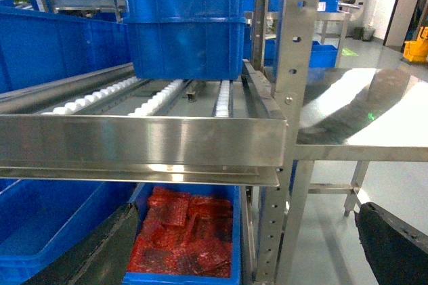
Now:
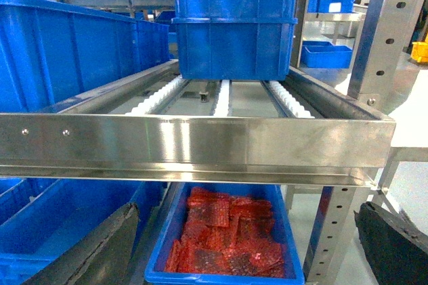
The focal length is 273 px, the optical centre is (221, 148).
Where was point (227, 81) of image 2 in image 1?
[179, 80]
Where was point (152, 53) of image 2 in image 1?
[114, 53]
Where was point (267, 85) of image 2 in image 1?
[220, 84]
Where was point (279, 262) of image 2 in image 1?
[226, 262]
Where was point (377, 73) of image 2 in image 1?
[290, 71]
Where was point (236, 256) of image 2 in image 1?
[185, 255]
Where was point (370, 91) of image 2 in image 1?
[286, 90]
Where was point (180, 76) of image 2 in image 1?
[135, 76]
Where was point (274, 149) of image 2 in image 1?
[167, 148]
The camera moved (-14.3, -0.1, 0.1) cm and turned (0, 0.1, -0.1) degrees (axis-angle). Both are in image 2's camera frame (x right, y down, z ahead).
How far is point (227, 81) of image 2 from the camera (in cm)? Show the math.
In image 1: (179, 80)
Lens distortion: small
Corrected for the turn = (179, 80) rotated by (0, -0.1, 0.1) degrees = (179, 80)
Shift in x = 179 - 227 = -48 px
Pixels from centre = 179 - 221 = -42 px
Depth = (focal length * move right - pixels from centre * move ahead) / shift = (273 * (-14.3) - (-42) * 0.1) / (-48) = (-3903.9 - (-4.2)) / (-48) = -3899.7 / (-48) = 81.2 cm
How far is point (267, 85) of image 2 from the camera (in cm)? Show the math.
In image 1: (220, 84)
Lens distortion: small
Corrected for the turn = (220, 84) rotated by (0, -0.1, 0.1) degrees = (220, 84)
Shift in x = 220 - 267 = -47 px
Pixels from centre = 220 - 221 = -1 px
Depth = (focal length * move right - pixels from centre * move ahead) / shift = (273 * (-14.3) - (-1) * 0.1) / (-47) = (-3903.9 - (-0.1)) / (-47) = -3903.8 / (-47) = 83.1 cm
